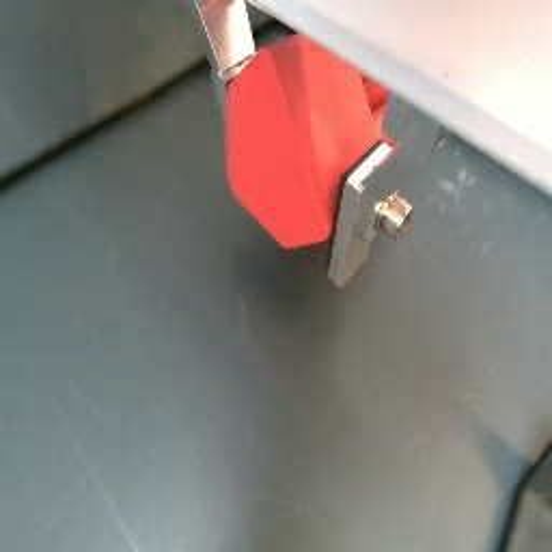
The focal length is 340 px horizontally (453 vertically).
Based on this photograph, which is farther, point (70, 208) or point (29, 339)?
point (70, 208)

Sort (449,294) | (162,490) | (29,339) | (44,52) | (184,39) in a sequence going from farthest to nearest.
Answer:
(184,39) → (44,52) → (449,294) → (29,339) → (162,490)

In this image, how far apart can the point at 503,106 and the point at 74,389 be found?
152 millimetres

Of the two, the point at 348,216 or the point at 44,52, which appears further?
the point at 44,52

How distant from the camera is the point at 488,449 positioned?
0.131 meters

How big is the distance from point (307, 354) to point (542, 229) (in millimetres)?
153

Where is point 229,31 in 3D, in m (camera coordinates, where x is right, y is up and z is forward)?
(-0.016, 0.076, 0.137)

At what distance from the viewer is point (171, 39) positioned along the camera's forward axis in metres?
0.228

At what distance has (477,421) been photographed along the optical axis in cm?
13.6

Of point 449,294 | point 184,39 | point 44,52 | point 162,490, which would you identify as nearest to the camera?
point 162,490

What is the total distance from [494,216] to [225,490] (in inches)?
7.21

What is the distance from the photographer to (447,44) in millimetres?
66

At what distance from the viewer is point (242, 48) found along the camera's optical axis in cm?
14.2

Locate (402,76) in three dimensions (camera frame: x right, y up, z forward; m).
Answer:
(0.029, 0.033, 0.072)

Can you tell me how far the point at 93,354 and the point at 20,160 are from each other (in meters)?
0.103

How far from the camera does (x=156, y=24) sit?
0.727 feet

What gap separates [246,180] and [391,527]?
11.4 centimetres

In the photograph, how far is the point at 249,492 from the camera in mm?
120

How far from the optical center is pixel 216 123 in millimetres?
221

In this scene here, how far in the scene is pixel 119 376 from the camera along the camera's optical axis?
138mm

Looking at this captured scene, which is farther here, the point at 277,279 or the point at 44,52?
the point at 44,52

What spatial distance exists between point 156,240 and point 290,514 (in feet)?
0.374

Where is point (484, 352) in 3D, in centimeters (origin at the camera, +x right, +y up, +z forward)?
(9.7, -2.5, 15.1)
